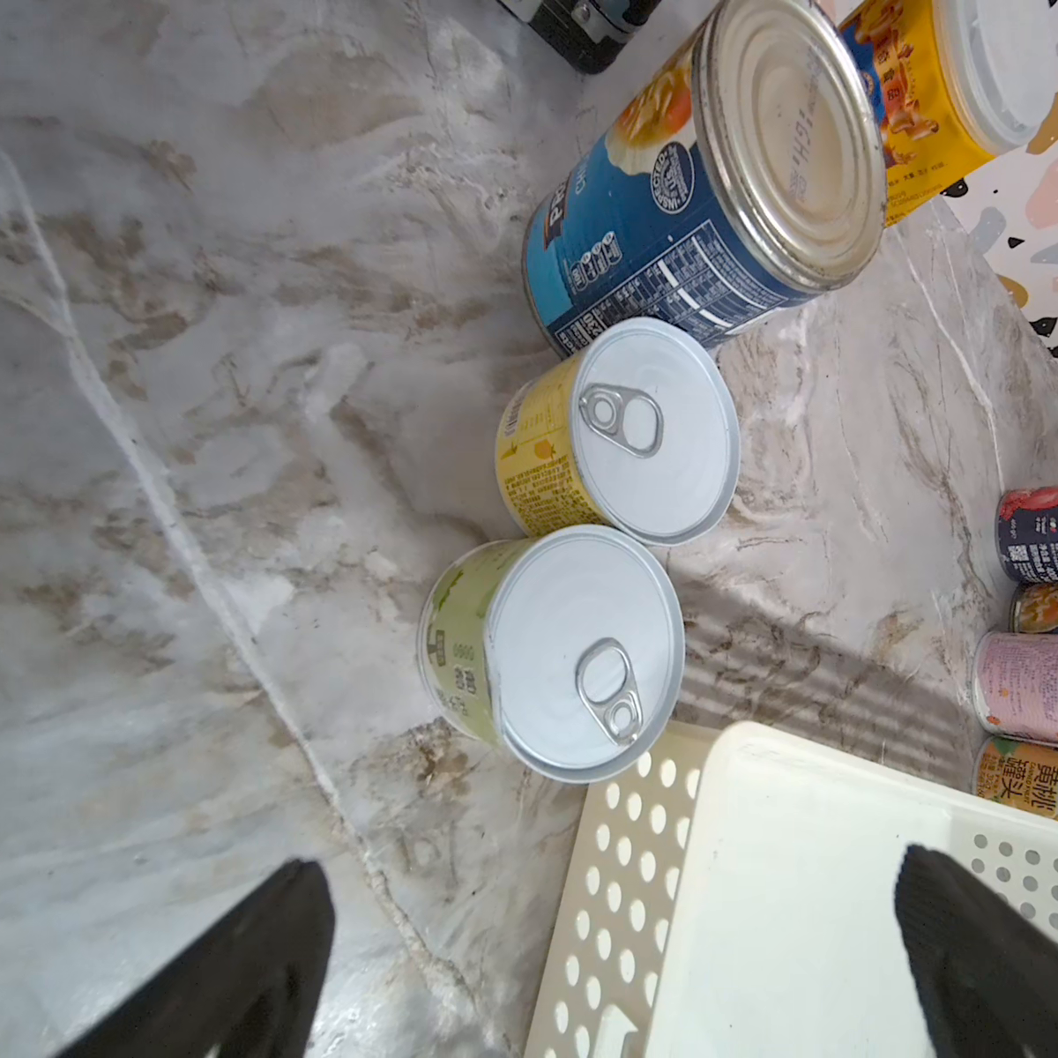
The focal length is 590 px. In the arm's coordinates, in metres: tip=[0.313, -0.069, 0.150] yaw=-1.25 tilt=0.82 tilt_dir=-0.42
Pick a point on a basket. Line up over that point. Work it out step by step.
Basket: at (786, 871)
Where the gripper would land: (380, 739)
Error right in the image ≈ 0.211 m
Error up in the image ≈ -0.088 m
Image right, in the arm's axes = (cos(yaw), sin(yaw)) = (cos(-1.25), sin(-1.25)) = (0.315, -0.949)
Image up, in the arm's axes = (-sin(yaw), cos(yaw)) = (0.949, 0.315)
Move = error right × image right + error up × image up = 0.211 × (0.315, -0.949) + (-0.088) × (0.949, 0.315) = (-0.017, -0.228) m
Goal = tip + move = (0.313, -0.069) + (-0.017, -0.228) = (0.296, -0.297) m
Distance to move = √((-0.017)² + (-0.228)²) = 0.229 m
Lined up before moving (within 0.02 m)? 0.229 ≥ 0.02, so no
